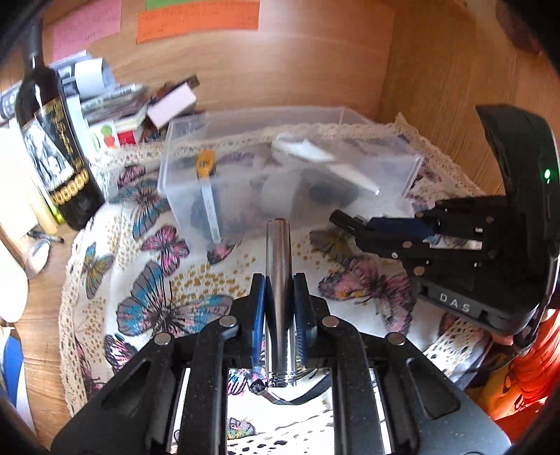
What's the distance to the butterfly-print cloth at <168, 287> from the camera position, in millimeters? 150 millimeters
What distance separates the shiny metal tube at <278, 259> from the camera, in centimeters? 12.3 centimeters
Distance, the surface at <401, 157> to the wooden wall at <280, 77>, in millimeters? 286 millimeters
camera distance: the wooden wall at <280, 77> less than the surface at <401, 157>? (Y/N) N
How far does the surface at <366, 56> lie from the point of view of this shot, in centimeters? 33.3 centimeters
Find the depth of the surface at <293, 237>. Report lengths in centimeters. 19.6 centimeters
